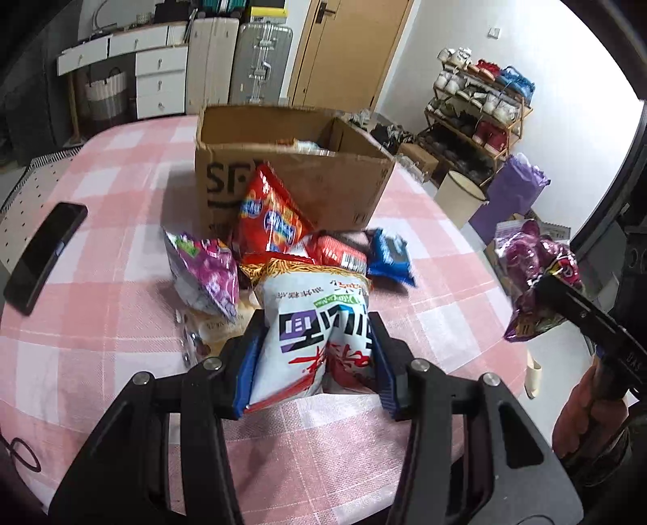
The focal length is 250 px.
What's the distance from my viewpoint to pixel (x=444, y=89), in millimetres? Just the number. 1632
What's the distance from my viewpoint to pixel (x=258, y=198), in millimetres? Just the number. 222
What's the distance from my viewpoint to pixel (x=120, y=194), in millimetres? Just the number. 304
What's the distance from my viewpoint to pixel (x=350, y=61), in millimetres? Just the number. 2222
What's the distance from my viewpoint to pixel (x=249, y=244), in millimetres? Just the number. 222
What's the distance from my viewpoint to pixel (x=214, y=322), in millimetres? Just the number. 201
